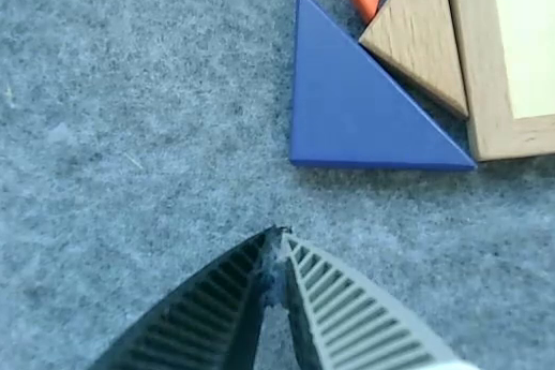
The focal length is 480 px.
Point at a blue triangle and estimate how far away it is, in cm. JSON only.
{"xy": [354, 113], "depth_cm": 12.0}
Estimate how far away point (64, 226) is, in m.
0.137
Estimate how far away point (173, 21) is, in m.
0.135
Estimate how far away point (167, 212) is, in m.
0.134
